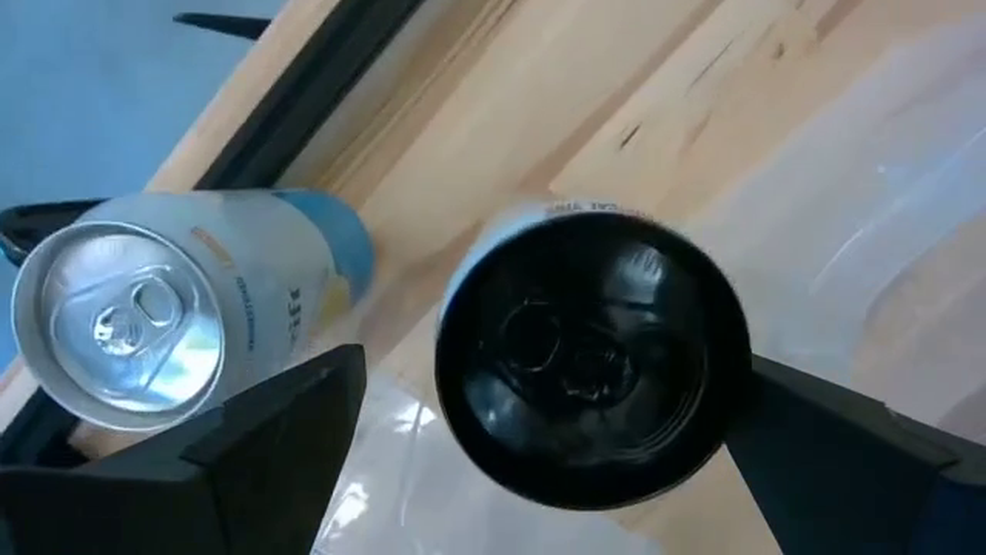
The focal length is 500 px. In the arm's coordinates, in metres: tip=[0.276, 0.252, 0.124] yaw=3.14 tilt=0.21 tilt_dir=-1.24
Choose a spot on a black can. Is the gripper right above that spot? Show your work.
Black can: at (590, 358)
Where the gripper would land: (542, 368)
Error right in the image: about 0.009 m
Error up in the image: about 0.007 m
Image right, in the arm's axes = (cos(yaw), sin(yaw)) = (cos(3.14), sin(3.14)) = (-1.000, 0.002)
Image up, in the arm's axes = (-sin(yaw), cos(yaw)) = (-0.002, -1.000)
Move = error right * image right + error up * image up = 0.009 * (-1.000, 0.002) + 0.007 * (-0.002, -1.000) = (-0.009, -0.007) m
Target = tip + move = (0.276, 0.252) + (-0.009, -0.007) = (0.267, 0.245) m
Distance to move = sqrt((-0.009)^2 + (-0.007)^2) = 0.011 m
Lined up (within 0.02 m)? 0.011 < 0.02, so yes
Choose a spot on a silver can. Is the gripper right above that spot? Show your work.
Silver can: at (139, 315)
Where the gripper would land: (542, 368)
Error right in the image: about -0.097 m
Error up in the image: about 0.010 m
Image right, in the arm's axes = (cos(yaw), sin(yaw)) = (cos(3.14), sin(3.14)) = (-1.000, 0.002)
Image up, in the arm's axes = (-sin(yaw), cos(yaw)) = (-0.002, -1.000)
Move = error right * image right + error up * image up = -0.097 * (-1.000, 0.002) + 0.010 * (-0.002, -1.000) = (0.097, -0.010) m
Target = tip + move = (0.276, 0.252) + (0.097, -0.010) = (0.373, 0.242) m
Distance to move = sqrt(0.097^2 + (-0.010)^2) = 0.098 m
Lined up (within 0.02 m)? 0.098 >= 0.02, so no
